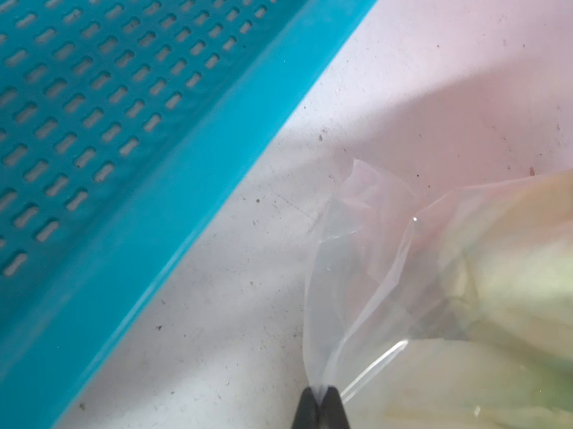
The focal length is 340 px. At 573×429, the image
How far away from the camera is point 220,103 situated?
0.237ft

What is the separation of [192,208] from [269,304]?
114mm

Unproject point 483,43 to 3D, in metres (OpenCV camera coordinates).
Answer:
(0.165, -0.134, 0.273)

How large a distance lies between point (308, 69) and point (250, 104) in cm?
1.7

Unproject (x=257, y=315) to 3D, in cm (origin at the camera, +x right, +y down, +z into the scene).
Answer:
(-1.3, 4.6, 16.8)

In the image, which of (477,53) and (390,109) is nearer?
(390,109)

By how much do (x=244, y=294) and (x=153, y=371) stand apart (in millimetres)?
48

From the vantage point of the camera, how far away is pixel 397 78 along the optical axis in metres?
0.228

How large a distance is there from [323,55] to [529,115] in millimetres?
279

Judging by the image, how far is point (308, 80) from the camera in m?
0.078

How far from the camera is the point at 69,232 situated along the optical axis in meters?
0.151

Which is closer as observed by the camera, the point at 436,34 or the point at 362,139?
the point at 362,139

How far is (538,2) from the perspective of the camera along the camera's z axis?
1.041ft

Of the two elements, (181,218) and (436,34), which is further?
(436,34)

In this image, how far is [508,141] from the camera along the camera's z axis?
0.836 ft

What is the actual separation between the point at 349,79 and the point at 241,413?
185 mm

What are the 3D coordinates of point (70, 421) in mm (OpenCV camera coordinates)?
(-82, 74, 138)

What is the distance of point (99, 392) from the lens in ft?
0.468

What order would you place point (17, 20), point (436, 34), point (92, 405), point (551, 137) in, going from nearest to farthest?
point (92, 405) < point (17, 20) < point (436, 34) < point (551, 137)

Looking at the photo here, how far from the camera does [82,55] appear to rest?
0.169 metres

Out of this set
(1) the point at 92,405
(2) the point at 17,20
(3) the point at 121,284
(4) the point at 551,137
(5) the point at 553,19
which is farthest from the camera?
(5) the point at 553,19

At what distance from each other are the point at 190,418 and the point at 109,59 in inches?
6.27

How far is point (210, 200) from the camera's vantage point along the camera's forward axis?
6.6 cm
